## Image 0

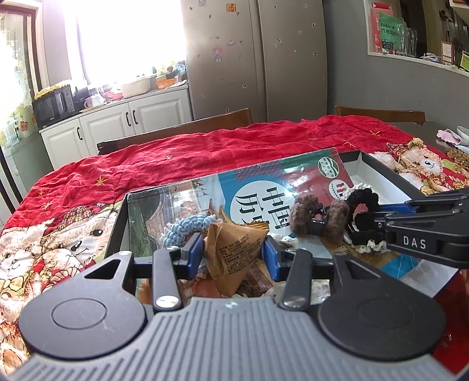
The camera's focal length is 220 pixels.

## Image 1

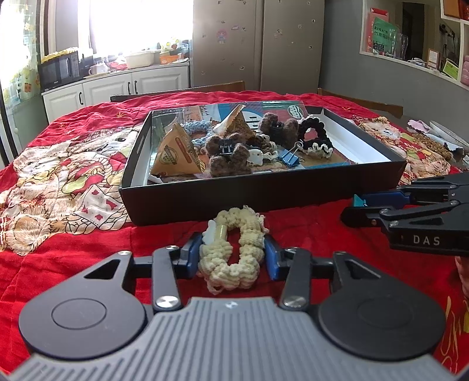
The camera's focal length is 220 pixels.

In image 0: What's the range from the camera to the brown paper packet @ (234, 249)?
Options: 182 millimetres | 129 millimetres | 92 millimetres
129 millimetres
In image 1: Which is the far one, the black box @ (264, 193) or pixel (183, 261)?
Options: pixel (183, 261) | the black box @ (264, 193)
the black box @ (264, 193)
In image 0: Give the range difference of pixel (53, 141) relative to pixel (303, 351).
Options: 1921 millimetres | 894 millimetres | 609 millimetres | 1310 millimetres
1310 millimetres
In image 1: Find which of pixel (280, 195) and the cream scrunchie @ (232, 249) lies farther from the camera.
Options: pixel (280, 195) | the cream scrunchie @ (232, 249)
pixel (280, 195)
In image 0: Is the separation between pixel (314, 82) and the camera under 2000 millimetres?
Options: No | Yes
Yes
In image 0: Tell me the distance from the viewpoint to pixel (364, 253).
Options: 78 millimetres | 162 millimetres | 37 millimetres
162 millimetres
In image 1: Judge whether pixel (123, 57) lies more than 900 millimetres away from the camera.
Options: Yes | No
Yes
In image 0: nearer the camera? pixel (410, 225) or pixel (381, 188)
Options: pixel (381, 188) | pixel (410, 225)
pixel (410, 225)
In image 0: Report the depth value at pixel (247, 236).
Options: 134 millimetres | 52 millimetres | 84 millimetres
134 millimetres
